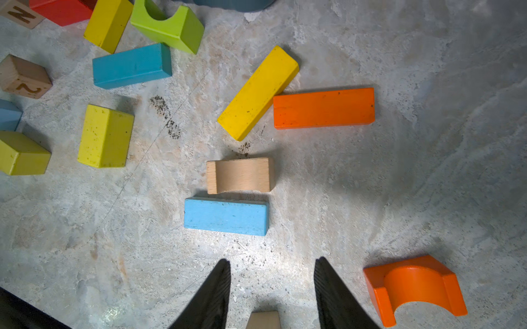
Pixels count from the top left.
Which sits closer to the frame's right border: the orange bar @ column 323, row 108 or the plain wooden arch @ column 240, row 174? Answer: The orange bar.
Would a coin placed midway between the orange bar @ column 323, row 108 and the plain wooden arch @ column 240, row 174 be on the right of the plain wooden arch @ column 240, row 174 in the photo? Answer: Yes.
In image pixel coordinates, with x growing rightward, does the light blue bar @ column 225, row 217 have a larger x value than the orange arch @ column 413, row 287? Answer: No.
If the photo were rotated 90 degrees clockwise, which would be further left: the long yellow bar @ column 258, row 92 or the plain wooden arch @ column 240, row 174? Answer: The plain wooden arch.
